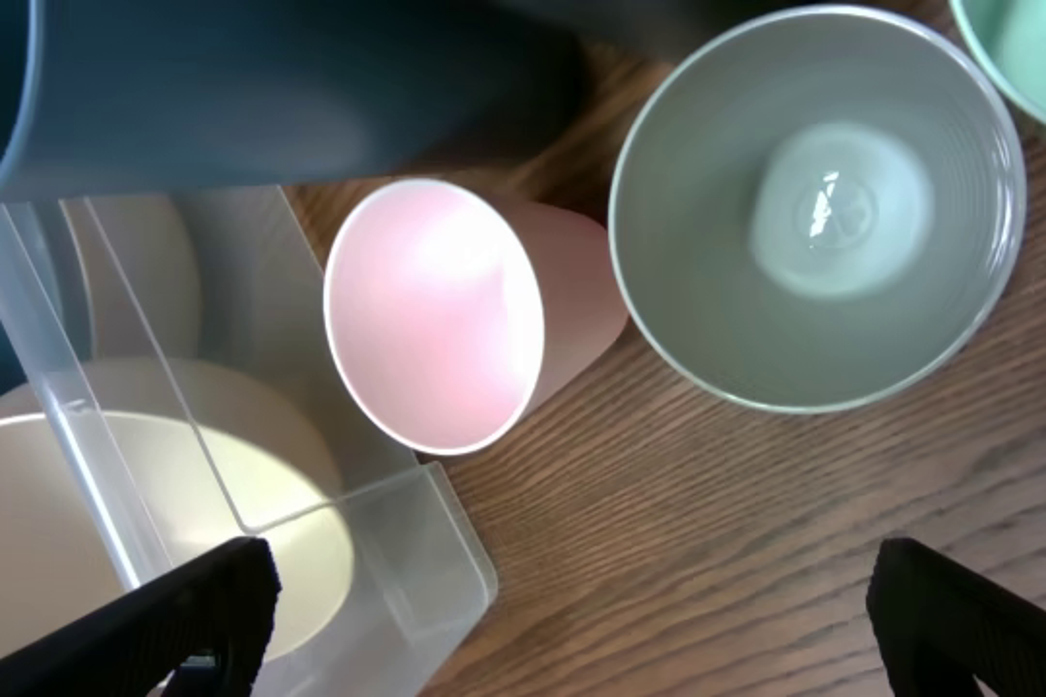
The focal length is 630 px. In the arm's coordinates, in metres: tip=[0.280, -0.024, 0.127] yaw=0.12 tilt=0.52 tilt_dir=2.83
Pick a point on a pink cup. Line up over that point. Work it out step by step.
Pink cup: at (477, 308)
Going straight down, the gripper lands at: (751, 372)
Offset right in the picture ≈ -0.089 m
Offset up in the picture ≈ 0.019 m
Picture right, in the arm's axes = (cos(yaw), sin(yaw)) = (cos(0.12), sin(0.12)) = (0.993, 0.120)
Picture up, in the arm's axes = (-sin(yaw), cos(yaw)) = (-0.120, 0.993)
Move = offset right × picture right + offset up × picture up = -0.089 × (0.993, 0.120) + 0.019 × (-0.120, 0.993) = (-0.091, 0.008) m
New position = tip + move = (0.280, -0.024) + (-0.091, 0.008) = (0.189, -0.016) m
Length of the move = √((-0.091)² + 0.008²) = 0.091 m
Lined up before the move (within 0.02 m)? 0.091 ≥ 0.02, so no
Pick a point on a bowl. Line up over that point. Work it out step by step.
Bowl: at (816, 212)
Going straight down, the gripper lands at: (751, 372)
Offset right in the picture ≈ 0.017 m
Offset up in the picture ≈ 0.053 m
Picture right, in the arm's axes = (cos(yaw), sin(yaw)) = (cos(0.12), sin(0.12)) = (0.993, 0.120)
Picture up, in the arm's axes = (-sin(yaw), cos(yaw)) = (-0.120, 0.993)
Move = offset right × picture right + offset up × picture up = 0.017 × (0.993, 0.120) + 0.053 × (-0.120, 0.993) = (0.011, 0.055) m
New position = tip + move = (0.280, -0.024) + (0.011, 0.055) = (0.291, 0.031) m
Length of the move = √(0.011² + 0.055²) = 0.056 m
Lined up before the move (within 0.02 m)? 0.056 ≥ 0.02, so no
